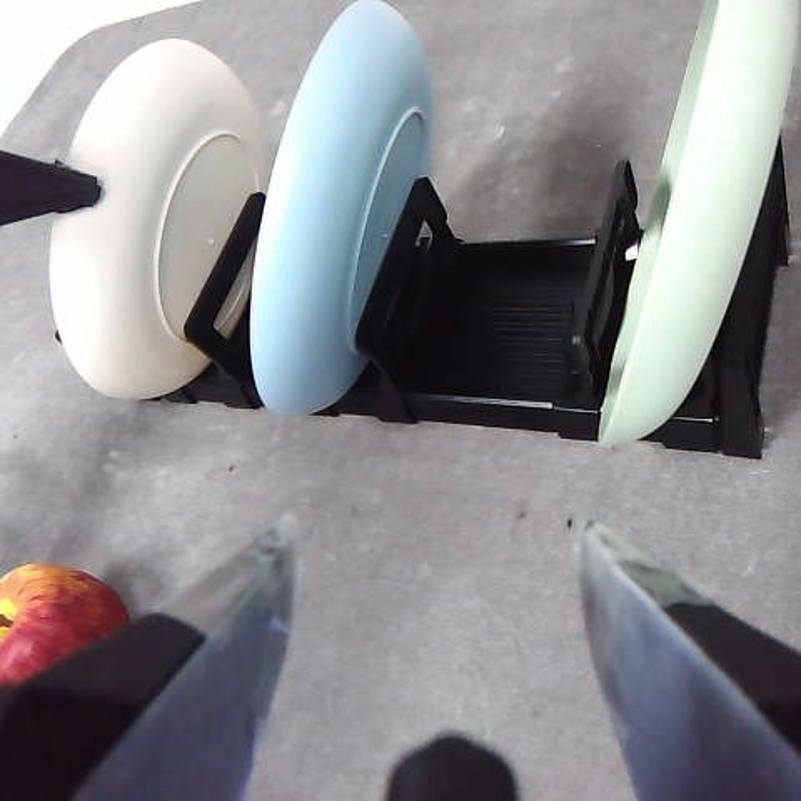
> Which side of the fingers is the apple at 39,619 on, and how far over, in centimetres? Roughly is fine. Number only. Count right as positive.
-20
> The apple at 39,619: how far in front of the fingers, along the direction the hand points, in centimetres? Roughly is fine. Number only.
20
